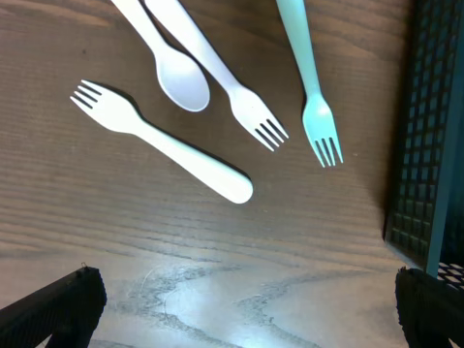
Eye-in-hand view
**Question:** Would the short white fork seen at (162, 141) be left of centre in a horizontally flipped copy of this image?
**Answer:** No.

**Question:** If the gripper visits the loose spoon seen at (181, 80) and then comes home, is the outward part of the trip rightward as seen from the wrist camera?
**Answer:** No.

